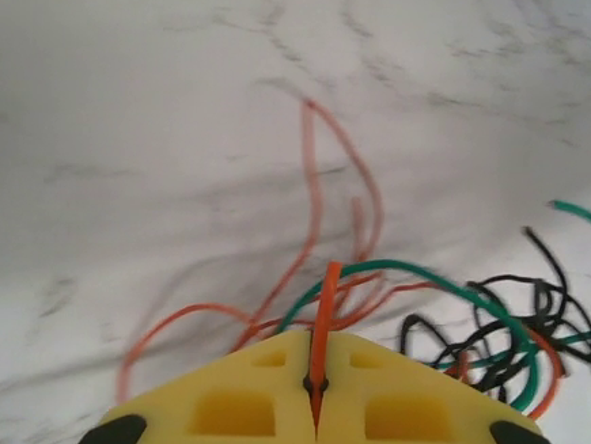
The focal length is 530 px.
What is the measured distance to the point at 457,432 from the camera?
0.06 m

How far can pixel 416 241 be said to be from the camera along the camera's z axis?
0.729ft

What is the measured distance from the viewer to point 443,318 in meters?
0.23

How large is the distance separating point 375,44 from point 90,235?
0.14 meters

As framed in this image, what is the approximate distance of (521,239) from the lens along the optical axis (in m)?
0.25

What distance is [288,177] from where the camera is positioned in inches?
7.82

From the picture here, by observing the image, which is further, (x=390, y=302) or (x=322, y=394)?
(x=390, y=302)

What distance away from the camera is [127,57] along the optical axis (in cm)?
17.6

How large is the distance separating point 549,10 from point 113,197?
238mm

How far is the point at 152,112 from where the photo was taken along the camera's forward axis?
0.585ft

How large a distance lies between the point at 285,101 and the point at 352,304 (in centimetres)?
8.2

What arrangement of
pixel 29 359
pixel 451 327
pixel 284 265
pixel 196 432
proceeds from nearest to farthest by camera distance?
pixel 196 432, pixel 29 359, pixel 284 265, pixel 451 327

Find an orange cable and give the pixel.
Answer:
(324, 308)

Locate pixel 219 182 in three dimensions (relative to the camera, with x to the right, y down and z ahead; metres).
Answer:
(-0.027, -0.014, 0.187)

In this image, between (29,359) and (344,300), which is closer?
(29,359)

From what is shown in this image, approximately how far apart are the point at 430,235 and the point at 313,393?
0.16 m

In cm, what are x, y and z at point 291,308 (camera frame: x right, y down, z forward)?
(-0.1, 3.1, 19.4)

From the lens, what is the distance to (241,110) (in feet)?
0.63
